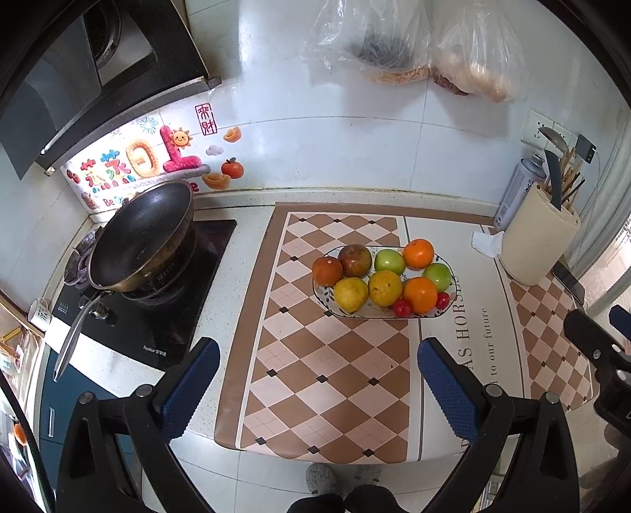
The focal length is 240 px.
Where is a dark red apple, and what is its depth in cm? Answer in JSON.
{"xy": [356, 259], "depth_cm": 42.0}
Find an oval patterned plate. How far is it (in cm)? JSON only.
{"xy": [452, 301], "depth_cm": 39.0}
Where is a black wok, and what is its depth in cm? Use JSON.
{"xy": [142, 237], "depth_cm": 49.8}
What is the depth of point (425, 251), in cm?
41.7
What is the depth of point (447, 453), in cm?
25.9
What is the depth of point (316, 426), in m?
0.32
